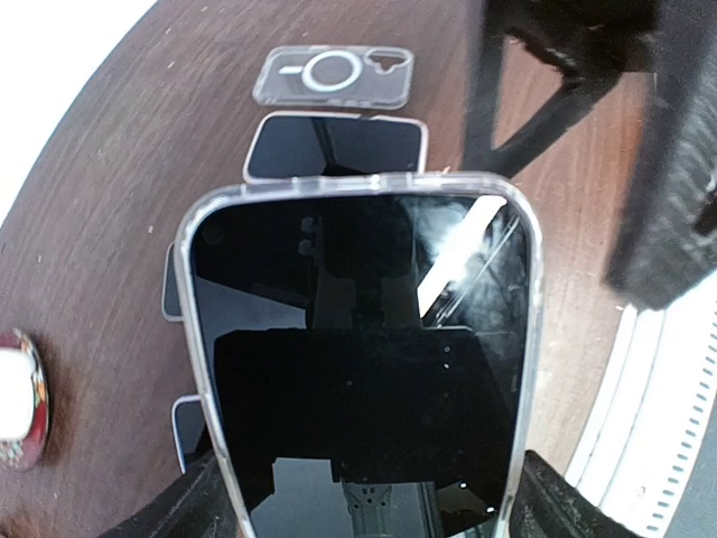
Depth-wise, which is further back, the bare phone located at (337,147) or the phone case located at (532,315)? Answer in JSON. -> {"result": "bare phone"}
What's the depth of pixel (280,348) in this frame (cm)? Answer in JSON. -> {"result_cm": 7.5}
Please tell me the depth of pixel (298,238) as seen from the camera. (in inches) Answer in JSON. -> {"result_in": 2.7}
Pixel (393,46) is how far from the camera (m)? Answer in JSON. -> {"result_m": 0.339}
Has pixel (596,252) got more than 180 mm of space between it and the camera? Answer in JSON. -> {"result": true}
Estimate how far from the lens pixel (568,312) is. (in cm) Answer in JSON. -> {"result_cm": 26.5}
